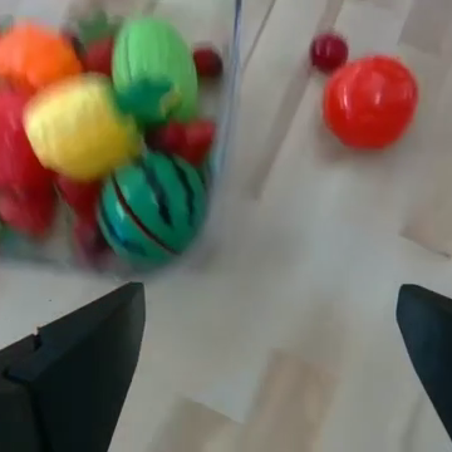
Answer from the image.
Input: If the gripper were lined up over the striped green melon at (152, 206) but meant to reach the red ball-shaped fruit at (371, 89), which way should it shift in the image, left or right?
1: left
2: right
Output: 2
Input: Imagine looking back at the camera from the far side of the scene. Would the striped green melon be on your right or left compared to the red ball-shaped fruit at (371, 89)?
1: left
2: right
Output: 2
